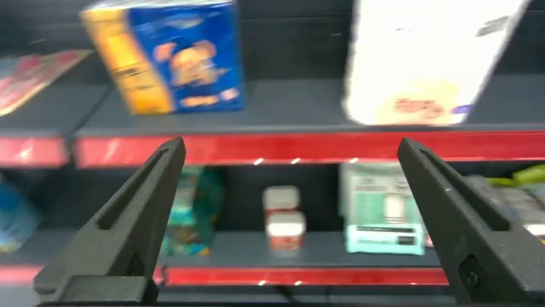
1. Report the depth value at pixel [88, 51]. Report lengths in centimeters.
56cm.
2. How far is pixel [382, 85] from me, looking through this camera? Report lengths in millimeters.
324mm.
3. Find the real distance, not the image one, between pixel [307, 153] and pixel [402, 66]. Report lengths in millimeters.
149mm.
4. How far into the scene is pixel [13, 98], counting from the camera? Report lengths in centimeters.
43cm.
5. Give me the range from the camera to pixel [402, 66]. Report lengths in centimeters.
31cm.
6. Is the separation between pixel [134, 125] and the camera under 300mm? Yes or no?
No.
